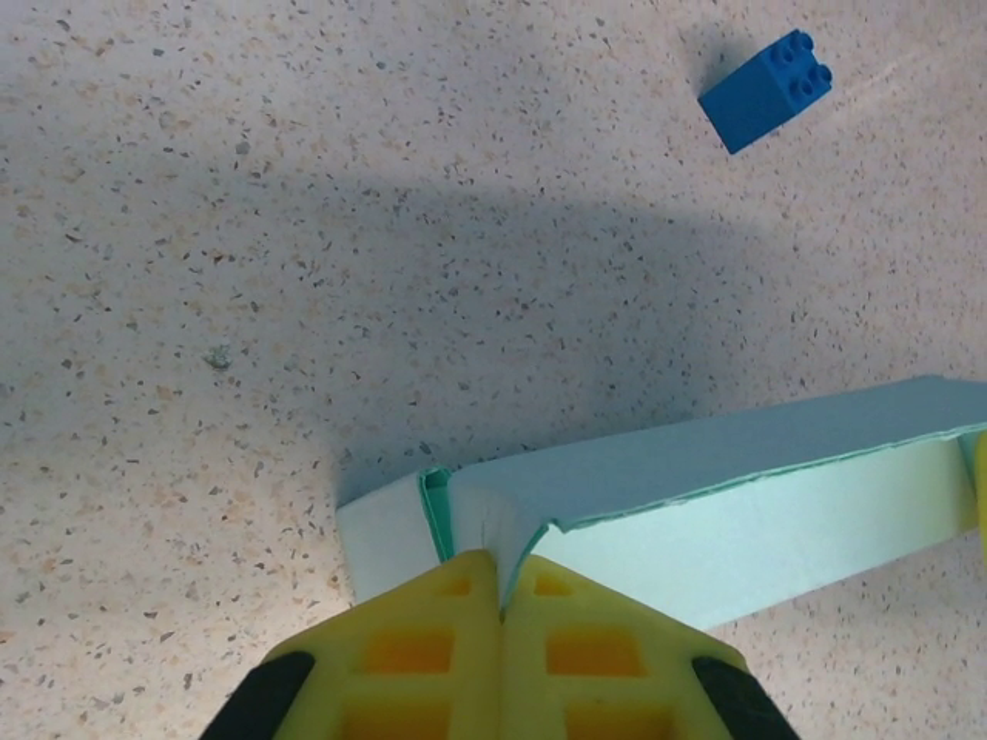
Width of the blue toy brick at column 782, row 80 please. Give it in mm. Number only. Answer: 31
